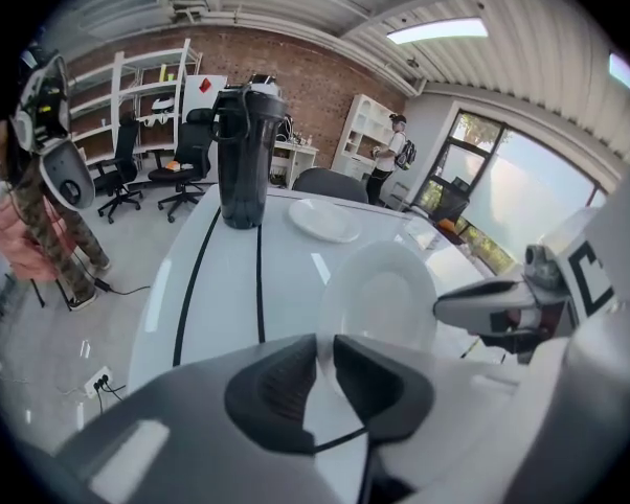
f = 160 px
**Question:** Estimate depth: pixel (x=370, y=215).
**Answer:** Its depth is about 0.43 m.

**Question:** Estimate depth: pixel (x=363, y=228).
**Answer:** Its depth is about 0.36 m.

**Question:** Estimate depth: pixel (x=309, y=291).
**Answer:** Its depth is about 0.19 m.

**Question:** Estimate depth: pixel (x=413, y=134).
**Answer:** Its depth is about 2.36 m.

**Question:** Estimate depth: pixel (x=445, y=144).
**Answer:** Its depth is about 2.08 m.

**Question:** Estimate depth: pixel (x=373, y=121).
**Answer:** Its depth is about 2.32 m.

